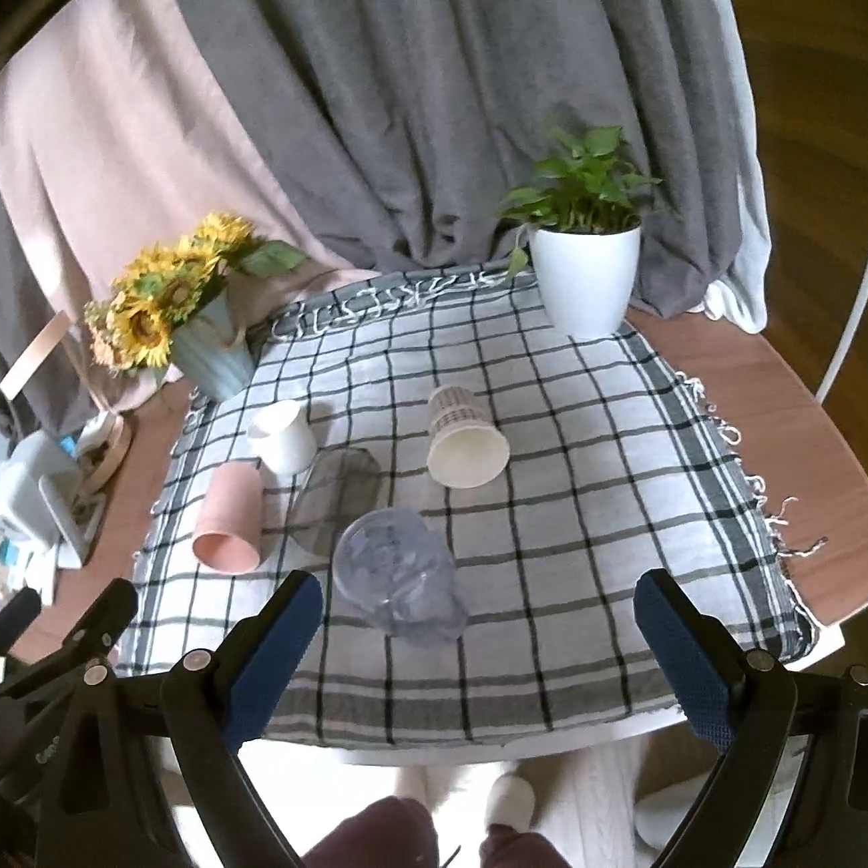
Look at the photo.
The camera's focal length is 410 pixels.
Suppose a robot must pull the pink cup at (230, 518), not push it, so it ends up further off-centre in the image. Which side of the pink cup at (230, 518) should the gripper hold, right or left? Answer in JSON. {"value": "left"}
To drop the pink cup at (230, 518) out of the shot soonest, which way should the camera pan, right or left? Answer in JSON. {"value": "right"}
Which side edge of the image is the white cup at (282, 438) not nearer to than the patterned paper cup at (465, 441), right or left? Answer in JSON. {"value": "right"}
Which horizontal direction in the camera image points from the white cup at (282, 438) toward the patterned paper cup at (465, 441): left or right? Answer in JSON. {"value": "right"}
